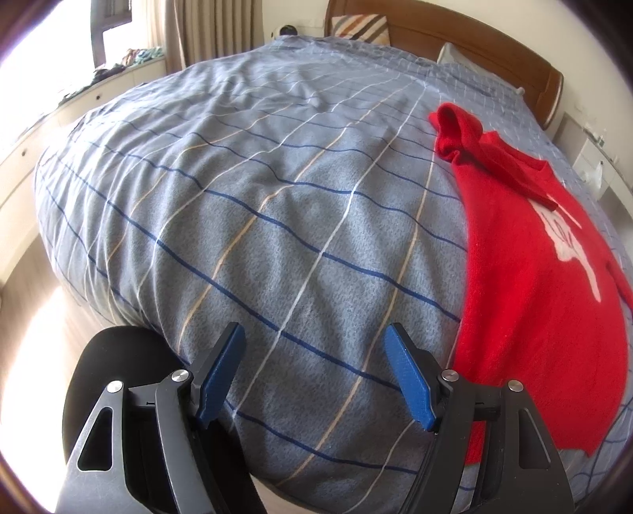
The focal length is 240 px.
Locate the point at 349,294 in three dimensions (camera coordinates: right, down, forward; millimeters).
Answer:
(19, 17, 127)

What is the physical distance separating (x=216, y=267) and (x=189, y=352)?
0.163 feet

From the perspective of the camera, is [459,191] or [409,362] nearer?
[409,362]

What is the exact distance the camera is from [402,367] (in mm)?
88

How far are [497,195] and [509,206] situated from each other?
1.6cm

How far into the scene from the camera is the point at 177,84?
1.212 ft

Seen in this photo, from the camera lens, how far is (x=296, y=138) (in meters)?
0.21

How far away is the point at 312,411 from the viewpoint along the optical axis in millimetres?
106

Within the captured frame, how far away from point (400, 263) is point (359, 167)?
9.1cm

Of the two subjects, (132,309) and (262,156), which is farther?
(262,156)

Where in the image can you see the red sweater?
[530,300]

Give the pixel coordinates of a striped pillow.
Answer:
[360,28]

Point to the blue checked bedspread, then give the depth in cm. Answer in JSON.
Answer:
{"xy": [276, 221], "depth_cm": 14.3}

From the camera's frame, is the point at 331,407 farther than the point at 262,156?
No

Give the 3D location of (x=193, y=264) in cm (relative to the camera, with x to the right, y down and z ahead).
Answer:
(-6.7, 0.1, 12.6)

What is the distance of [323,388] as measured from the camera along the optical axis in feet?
0.36

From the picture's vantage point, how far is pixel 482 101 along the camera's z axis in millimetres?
680

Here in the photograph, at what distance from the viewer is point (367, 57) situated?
0.76 meters

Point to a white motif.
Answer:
(570, 245)

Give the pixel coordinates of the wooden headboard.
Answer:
(474, 51)

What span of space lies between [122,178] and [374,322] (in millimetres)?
227

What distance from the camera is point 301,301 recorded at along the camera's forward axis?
125 mm
